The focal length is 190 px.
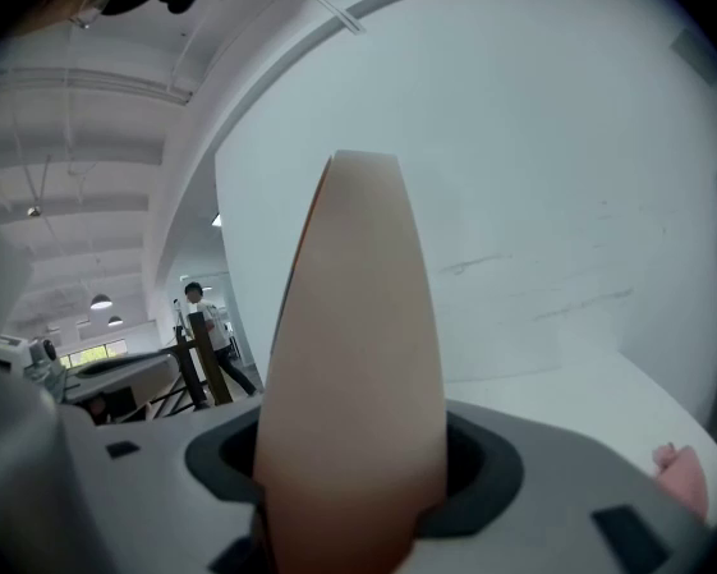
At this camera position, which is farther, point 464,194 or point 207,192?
point 207,192

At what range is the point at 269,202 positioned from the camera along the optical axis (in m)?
0.688

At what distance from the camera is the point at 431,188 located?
426mm

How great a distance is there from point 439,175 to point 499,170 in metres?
0.138

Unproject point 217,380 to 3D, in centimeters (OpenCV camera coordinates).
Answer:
(-146.2, 96.5, 158.2)

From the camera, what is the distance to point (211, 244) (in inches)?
147.27

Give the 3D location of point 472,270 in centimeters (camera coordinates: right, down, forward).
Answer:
(25.7, -4.0, 40.6)

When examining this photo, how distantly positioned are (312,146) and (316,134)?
0.043 metres

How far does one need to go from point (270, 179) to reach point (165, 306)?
4414 millimetres

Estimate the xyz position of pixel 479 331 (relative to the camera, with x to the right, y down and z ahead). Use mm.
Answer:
(286, 101, 409)

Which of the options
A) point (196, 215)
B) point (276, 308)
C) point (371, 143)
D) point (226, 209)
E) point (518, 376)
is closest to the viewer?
point (518, 376)

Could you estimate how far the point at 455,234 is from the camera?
415mm

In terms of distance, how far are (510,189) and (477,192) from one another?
0.247ft

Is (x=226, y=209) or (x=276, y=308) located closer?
(x=276, y=308)

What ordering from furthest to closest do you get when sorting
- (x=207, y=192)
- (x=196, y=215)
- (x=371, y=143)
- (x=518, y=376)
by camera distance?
(x=196, y=215) > (x=207, y=192) > (x=371, y=143) > (x=518, y=376)

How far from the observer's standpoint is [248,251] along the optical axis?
0.787 meters

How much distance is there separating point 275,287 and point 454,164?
0.703 m

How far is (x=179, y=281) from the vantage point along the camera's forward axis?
325.4 centimetres

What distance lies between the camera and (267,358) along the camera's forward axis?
0.819m

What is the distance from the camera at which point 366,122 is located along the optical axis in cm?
47.3

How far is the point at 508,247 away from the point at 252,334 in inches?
40.62

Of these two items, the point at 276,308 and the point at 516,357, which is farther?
the point at 276,308

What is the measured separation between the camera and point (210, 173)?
1.062 m
